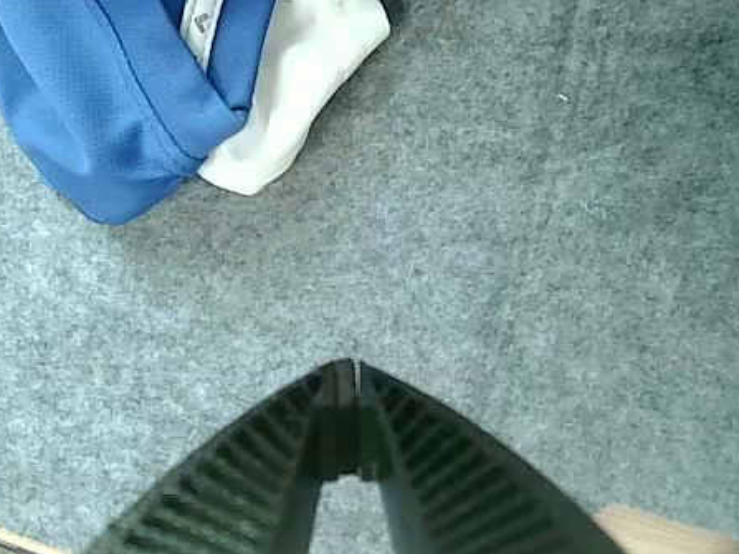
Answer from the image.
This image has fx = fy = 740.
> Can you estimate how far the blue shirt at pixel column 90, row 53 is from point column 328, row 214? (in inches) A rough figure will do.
Roughly 4 in.
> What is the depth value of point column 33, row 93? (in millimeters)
233 mm, roughly.
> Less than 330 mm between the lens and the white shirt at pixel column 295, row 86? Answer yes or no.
Yes
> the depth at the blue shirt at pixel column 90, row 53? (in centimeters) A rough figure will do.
Somewhere near 22 cm.
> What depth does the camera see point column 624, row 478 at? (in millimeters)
About 249 mm from the camera.
